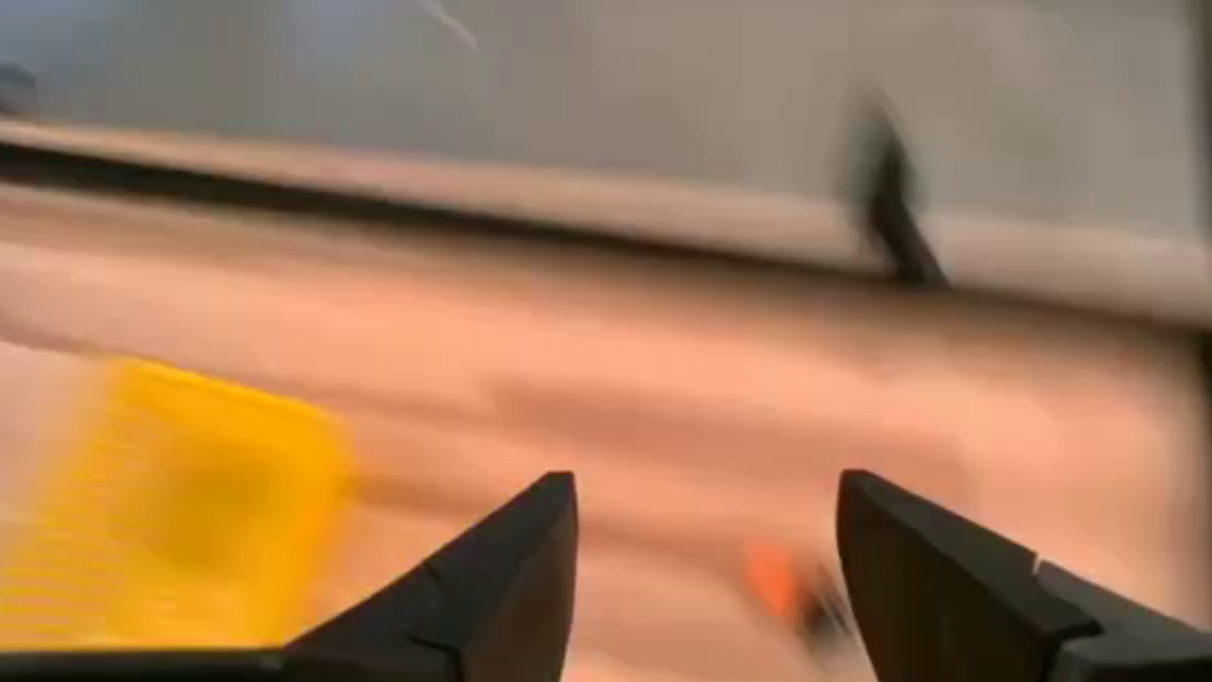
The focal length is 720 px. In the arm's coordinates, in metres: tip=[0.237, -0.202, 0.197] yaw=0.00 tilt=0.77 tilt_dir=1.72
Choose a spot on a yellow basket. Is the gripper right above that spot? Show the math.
Yellow basket: pixel (166, 541)
Where the gripper would land: (745, 612)
Offset right in the image ≈ -0.266 m
Offset up in the image ≈ 0.032 m
Image right, in the arm's axes = (cos(yaw), sin(yaw)) = (cos(0.00), sin(0.00)) = (1.000, 0.000)
Image up, in the arm's axes = (-sin(yaw), cos(yaw)) = (0.000, 1.000)
Move = offset right * image right + offset up * image up = -0.266 * (1.000, 0.000) + 0.032 * (0.000, 1.000) = (-0.266, 0.032) m
Goal = tip + move = (0.237, -0.202) + (-0.266, 0.032) = (-0.029, -0.170) m
Distance to move = sqrt((-0.266)^2 + 0.032^2) = 0.268 m
Lined up (within 0.02 m)? 0.268 >= 0.02, so no
